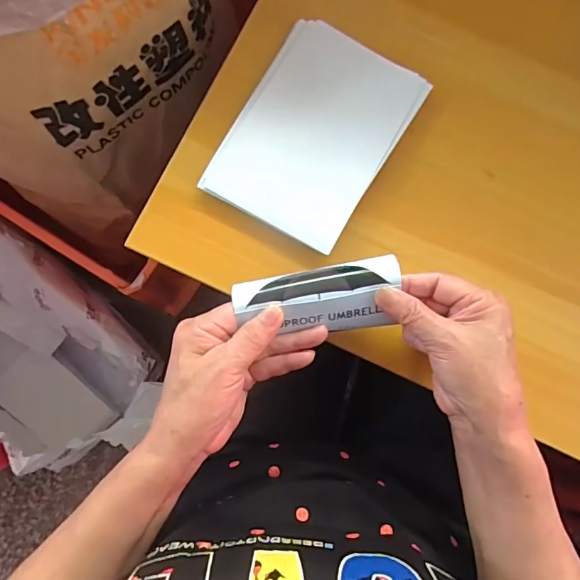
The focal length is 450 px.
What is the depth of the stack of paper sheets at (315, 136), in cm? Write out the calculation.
Edges: (368, 48), (261, 221)
True span: about 17.5 cm
Span in pixels = sqrt((368 - 261)^2 + (221 - 48)^2) = 203 px
Distance = focal length * true span / span in pixels = 450 * 17.5 / 203 = 38.8 cm
